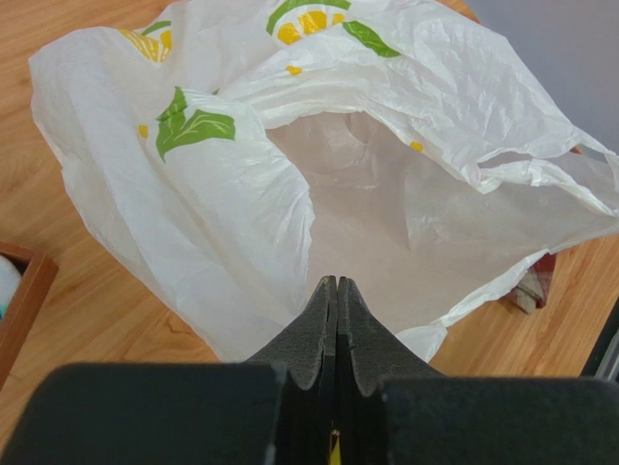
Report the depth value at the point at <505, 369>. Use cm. The point at <505, 369> sits about 45.4 centimeters away.
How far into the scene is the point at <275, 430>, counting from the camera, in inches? 1.2 inches, roughly.
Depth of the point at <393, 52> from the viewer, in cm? 21.5 centimeters or so.
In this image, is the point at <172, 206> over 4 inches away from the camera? yes
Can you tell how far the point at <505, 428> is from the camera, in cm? 3.0 centimeters from the camera.
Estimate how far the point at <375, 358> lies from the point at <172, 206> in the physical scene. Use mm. Around 121 millimeters, point to point.
